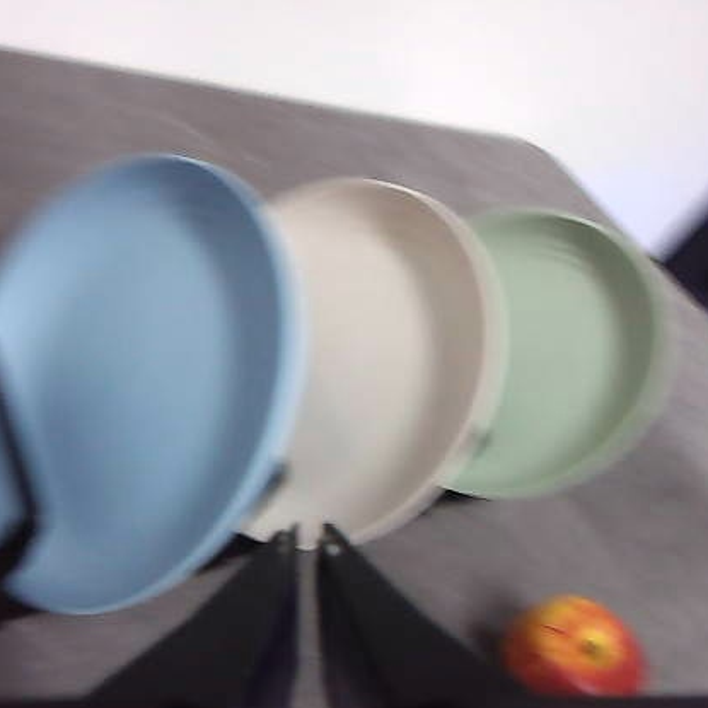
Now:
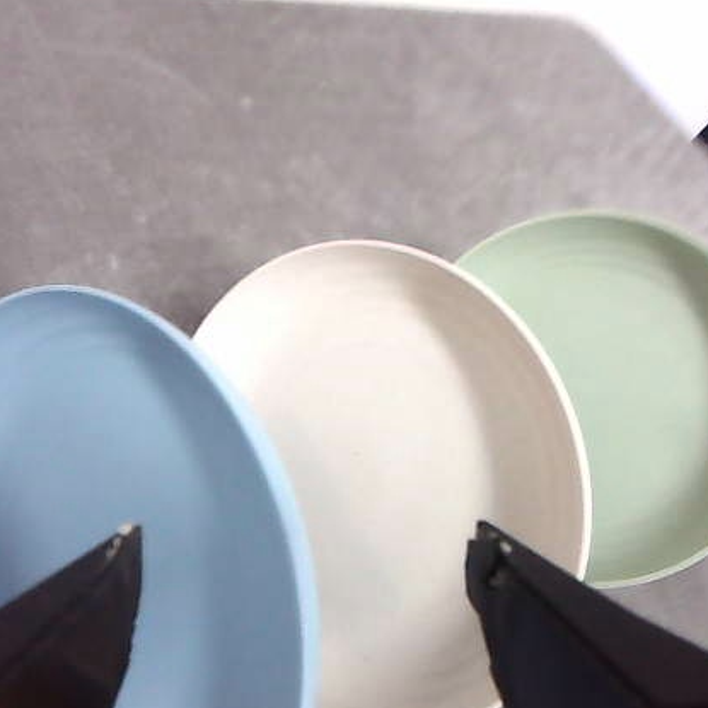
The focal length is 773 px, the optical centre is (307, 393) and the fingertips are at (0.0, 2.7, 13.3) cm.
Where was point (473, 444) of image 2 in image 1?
[422, 338]
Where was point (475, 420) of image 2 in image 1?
[425, 321]
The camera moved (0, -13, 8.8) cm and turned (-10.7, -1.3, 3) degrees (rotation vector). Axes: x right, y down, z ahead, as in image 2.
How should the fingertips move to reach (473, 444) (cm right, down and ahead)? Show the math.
In image 1: (422, 338)
Lens distortion: small
With the camera's turn undone = (422, 338) rotated by (10.7, 1.3, -3) degrees = (437, 182)
Parallax in y = 182 − 444 = -262 px
Pixels from centre = 182 − 393 = -211 px
Depth = (focal length × move down − pixels from centre × move ahead) / parallax = (773 × (-13) − (-211) × 8.8) / (-262) = (-10049 − (-1856.8)) / (-262) = -8192.2 / (-262) = 31.3 cm
Right of the camera = (x − centre x) × depth / focal length = (473 − 307) × 31.3 / 773 = 6.7 cm
Down from the camera = (y − centre y) × depth / focal length = (444 − 393) × 31.3 / 773 = 2.1 cm
Offset = (right, down, depth) − fingertips = (6.7, 2.1, 31.3) − (0.0, 2.7, 13.3) = (6.7, -0.6, 18.0) cm
Between the fingers? no
